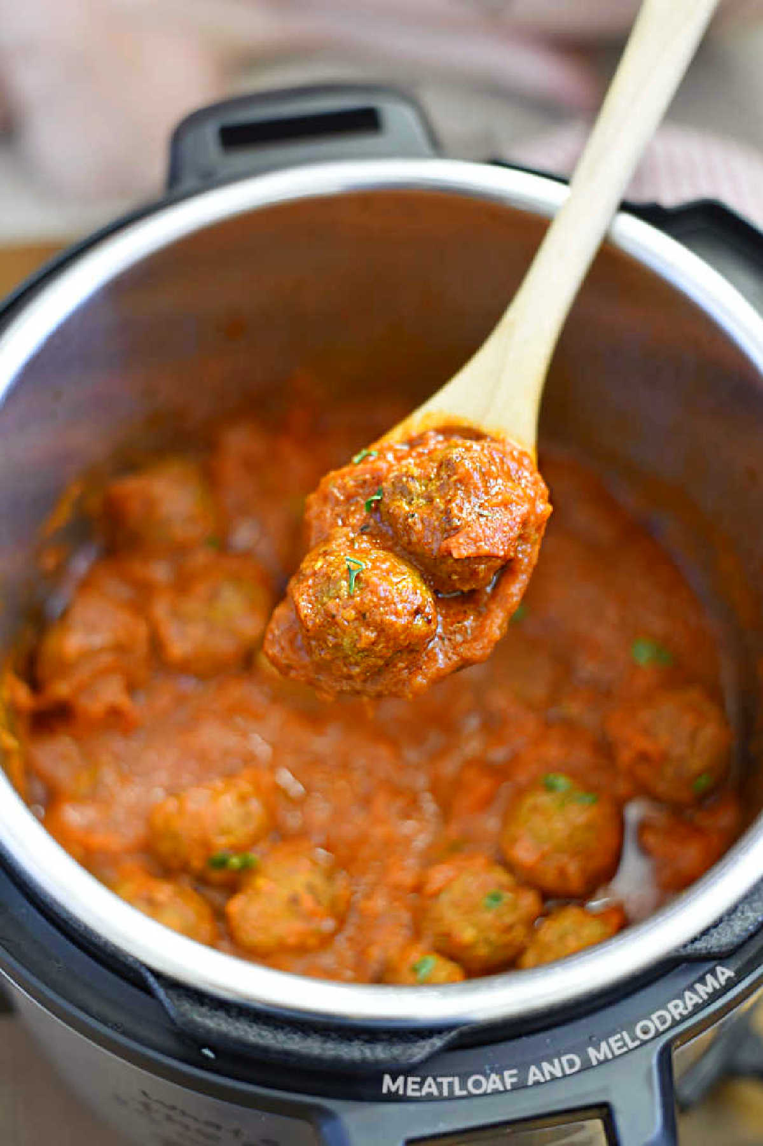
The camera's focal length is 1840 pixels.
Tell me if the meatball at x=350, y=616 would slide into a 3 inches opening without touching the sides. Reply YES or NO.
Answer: YES
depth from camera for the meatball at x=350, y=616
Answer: approx. 364 millimeters
